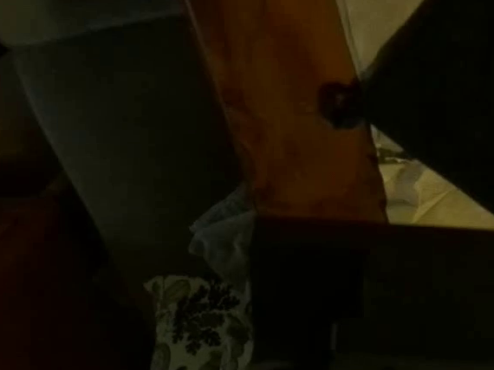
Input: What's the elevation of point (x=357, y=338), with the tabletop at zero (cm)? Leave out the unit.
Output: 22.3
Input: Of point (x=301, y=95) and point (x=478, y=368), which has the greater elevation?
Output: point (x=478, y=368)
